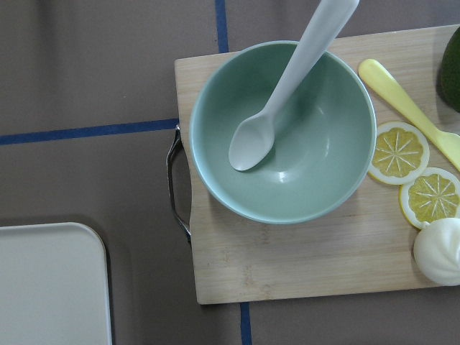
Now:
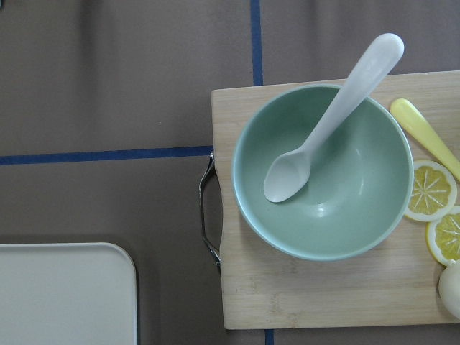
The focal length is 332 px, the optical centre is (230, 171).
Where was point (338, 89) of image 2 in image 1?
[296, 45]
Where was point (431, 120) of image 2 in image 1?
[401, 80]
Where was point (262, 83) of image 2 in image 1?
[228, 50]
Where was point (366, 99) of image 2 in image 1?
[325, 54]
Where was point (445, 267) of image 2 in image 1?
[420, 230]
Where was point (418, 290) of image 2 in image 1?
[393, 255]
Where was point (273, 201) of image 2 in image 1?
[239, 170]
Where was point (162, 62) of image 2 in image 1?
[124, 33]
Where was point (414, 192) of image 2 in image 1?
[385, 154]
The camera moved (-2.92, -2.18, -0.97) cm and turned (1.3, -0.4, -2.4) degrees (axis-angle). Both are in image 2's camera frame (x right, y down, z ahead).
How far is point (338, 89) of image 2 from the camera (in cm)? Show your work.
Same point in image 1: (296, 45)
Lens distortion: small
Without the rotation = (296, 45) rotated by (-1.3, 0.4, 2.4) degrees = (303, 56)
Parallax in x = 303 - 338 = -35 px
Pixels from centre = 303 - 230 = 73 px
Depth = (focal length × move right - pixels from centre × move ahead) / parallax = (332 × (-2.92) - 73 × (-0.97)) / (-35) = (-969.44 - (-70.81)) / (-35) = -898.63 / (-35) = 25.7 cm
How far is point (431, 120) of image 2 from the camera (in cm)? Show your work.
Same point in image 1: (401, 80)
Lens distortion: small
Without the rotation = (401, 80) rotated by (-1.3, 0.4, 2.4) degrees = (406, 95)
Parallax in x = 406 - 431 = -25 px
Pixels from centre = 406 - 230 = 176 px
Depth = (focal length × move right - pixels from centre × move ahead) / parallax = (332 × (-2.92) - 176 × (-0.97)) / (-25) = (-969.44 - (-170.72)) / (-25) = -798.72 / (-25) = 31.9 cm
